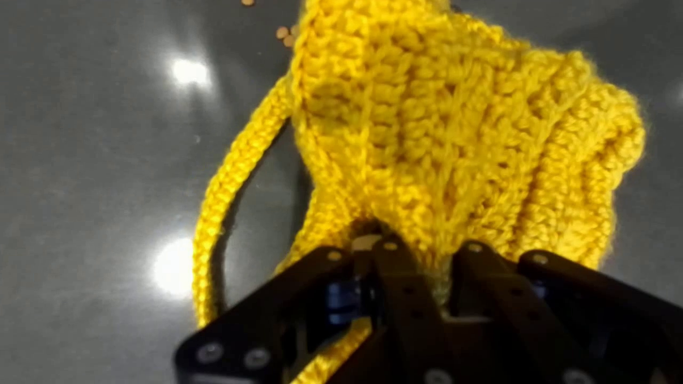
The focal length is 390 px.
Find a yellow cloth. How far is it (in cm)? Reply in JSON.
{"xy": [470, 139], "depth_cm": 12.9}
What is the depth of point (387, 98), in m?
0.125
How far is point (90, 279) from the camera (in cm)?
17.4
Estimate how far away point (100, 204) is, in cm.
17.4
